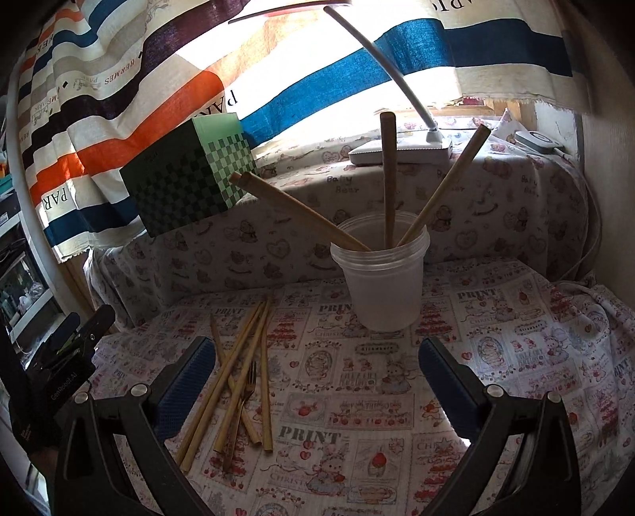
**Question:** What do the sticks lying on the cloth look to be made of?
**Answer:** They look like wood or bamboo.

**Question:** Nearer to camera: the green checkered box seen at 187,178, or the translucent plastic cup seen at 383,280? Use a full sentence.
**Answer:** The nearer to the camera, of the green checkered box seen at 187,178 and the translucent plastic cup seen at 383,280, is the translucent plastic cup.

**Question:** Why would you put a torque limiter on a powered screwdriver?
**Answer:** It stops the driver from overtightening, which could strip the threads or damage the screw head.

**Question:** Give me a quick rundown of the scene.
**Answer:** Two black gripper fingers with dark blue pads reach over a surface covered in printed cloth. A tub with three sticks standing in it sits near the middle, with more sticks and a fork lying to its left. Behind are a checkered box, a lamp on a white base and a striped curtain in front of a bright window.

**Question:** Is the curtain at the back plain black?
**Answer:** No, it's mostly white with wavy stripes in blue, orange and dark purple, plus some lettering.

